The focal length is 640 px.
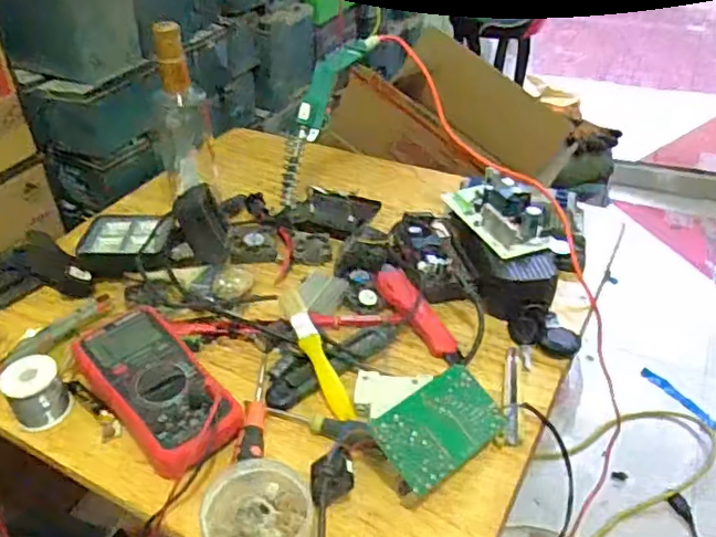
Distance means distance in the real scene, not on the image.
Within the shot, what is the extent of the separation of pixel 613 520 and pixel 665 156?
3.766ft

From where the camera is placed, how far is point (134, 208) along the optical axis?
893mm

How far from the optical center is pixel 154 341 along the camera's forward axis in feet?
2.046

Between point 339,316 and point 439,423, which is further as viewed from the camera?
point 339,316

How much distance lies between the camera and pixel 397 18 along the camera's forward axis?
1.703 meters

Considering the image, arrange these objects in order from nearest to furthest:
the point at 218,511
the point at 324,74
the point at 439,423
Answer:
the point at 218,511 < the point at 439,423 < the point at 324,74

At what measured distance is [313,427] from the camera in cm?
59.3

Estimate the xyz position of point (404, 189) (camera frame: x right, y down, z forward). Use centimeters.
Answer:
(6.7, -11.4, 92.7)

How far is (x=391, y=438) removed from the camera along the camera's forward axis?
53.3 cm

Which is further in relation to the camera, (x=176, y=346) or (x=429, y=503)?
(x=176, y=346)

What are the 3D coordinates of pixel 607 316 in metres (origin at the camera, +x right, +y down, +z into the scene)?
(0.590, 0.114, 1.558)

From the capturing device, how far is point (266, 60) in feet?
4.049

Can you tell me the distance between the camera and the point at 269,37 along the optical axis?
1215 mm

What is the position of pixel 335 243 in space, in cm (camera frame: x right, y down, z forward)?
(-2.9, -3.2, 81.8)

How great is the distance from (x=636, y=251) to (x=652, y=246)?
0.040m

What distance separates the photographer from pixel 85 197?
0.979 m

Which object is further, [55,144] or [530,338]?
[55,144]

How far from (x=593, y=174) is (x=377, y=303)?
2.533 feet

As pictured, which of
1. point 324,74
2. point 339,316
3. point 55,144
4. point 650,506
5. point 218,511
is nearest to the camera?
point 218,511

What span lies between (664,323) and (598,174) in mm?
446

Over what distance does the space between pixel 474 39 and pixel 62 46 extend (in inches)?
35.66

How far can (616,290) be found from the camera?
159.5 cm

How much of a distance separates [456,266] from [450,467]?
26.3 cm
